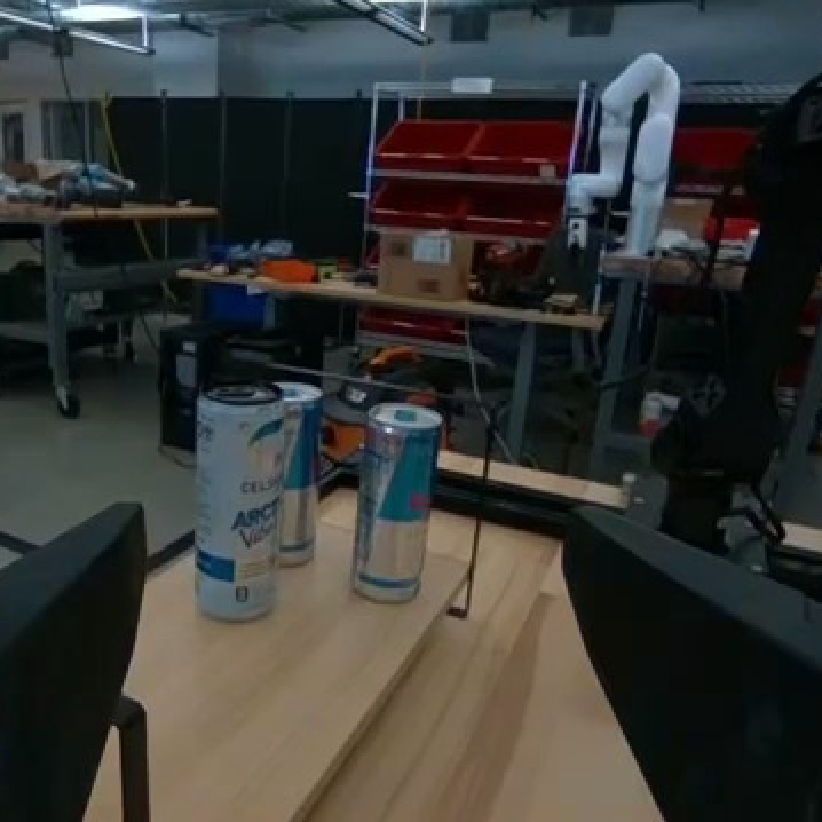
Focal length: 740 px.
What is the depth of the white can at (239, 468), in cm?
49.6
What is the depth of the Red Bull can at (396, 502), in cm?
51.5
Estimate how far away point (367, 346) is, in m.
3.428
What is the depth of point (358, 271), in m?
3.389
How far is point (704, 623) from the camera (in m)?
0.081
